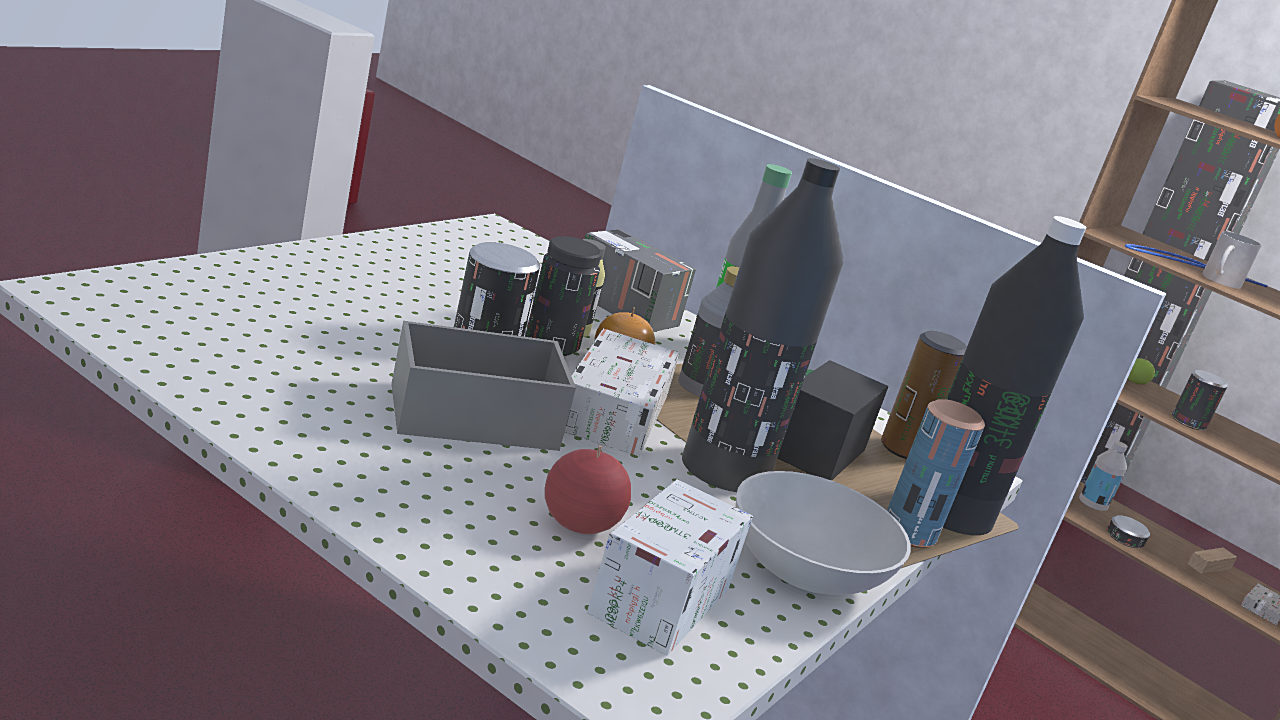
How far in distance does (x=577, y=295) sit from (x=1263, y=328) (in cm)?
285.5

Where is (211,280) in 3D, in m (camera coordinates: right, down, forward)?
(-0.450, -0.084, 1.268)

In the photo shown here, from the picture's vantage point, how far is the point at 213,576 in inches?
89.50

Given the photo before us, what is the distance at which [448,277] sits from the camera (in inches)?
56.80

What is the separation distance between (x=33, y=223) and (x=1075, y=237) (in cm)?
324.5

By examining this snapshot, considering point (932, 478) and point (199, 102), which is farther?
point (199, 102)

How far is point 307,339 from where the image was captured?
1.200 metres

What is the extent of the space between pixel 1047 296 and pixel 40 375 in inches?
95.13

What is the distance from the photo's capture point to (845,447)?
119.7cm

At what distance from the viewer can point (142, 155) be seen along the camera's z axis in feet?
13.909

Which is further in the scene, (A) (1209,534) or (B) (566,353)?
(A) (1209,534)

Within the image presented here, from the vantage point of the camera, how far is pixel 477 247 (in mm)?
1238

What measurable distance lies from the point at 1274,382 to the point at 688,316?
8.558 feet

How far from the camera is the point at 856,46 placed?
4.236 metres

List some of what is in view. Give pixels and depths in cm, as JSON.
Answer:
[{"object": "box", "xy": [620, 391], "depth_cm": 114.6}]

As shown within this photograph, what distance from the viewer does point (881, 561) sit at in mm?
1039

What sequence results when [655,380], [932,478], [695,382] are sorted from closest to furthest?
[932,478]
[655,380]
[695,382]

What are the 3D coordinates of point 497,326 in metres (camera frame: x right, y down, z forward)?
(-0.146, -0.034, 1.234)
